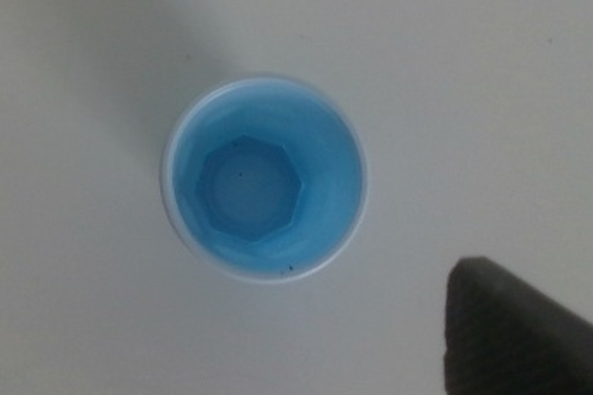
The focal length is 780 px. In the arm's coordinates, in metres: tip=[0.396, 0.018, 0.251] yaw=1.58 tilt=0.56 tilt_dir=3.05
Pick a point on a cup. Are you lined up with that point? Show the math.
Cup: pixel (262, 178)
Spot straight below the gripper: (173, 294)
Error right in the picture ≈ 0.041 m
Error up in the picture ≈ 0.050 m
Picture right, in the arm's axes = (cos(yaw), sin(yaw)) = (cos(1.58), sin(1.58)) = (-0.009, 1.000)
Picture up, in the arm's axes = (-sin(yaw), cos(yaw)) = (-1.000, -0.009)
Move = error right * picture right + error up * picture up = 0.041 * (-0.009, 1.000) + 0.050 * (-1.000, -0.009) = (-0.050, 0.041) m
Goal = tip + move = (0.396, 0.018) + (-0.050, 0.041) = (0.346, 0.059) m
Length of the move = sqrt((-0.050)^2 + 0.041^2) = 0.065 m
Lined up (within 0.02 m)? 0.065 >= 0.02, so no
